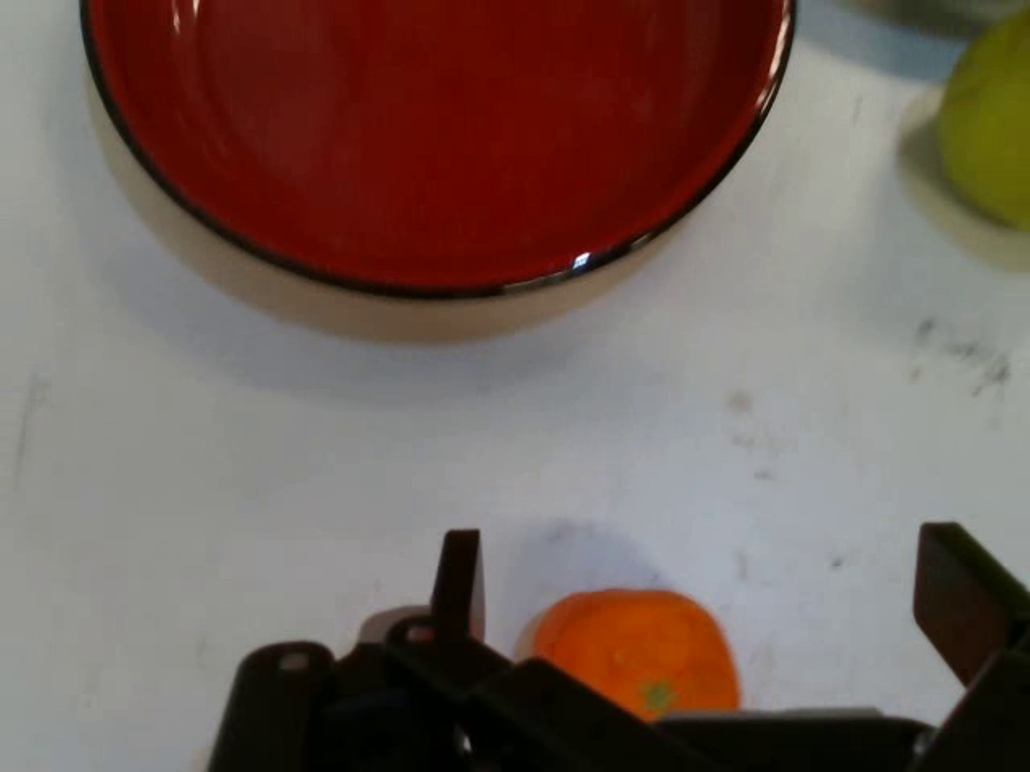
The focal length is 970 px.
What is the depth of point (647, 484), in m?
0.328
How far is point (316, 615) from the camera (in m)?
0.313
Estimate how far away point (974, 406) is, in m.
0.339
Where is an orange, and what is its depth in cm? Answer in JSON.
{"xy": [641, 647], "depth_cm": 26.8}
